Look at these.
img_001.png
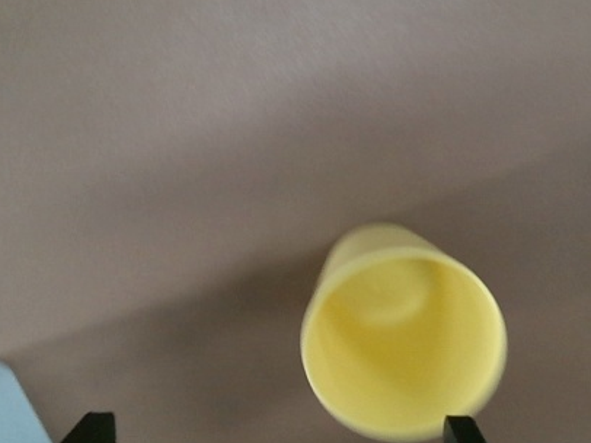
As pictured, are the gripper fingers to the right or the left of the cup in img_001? left
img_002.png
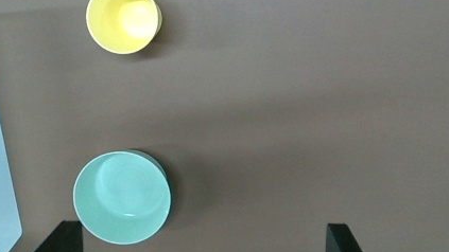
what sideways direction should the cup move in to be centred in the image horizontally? right
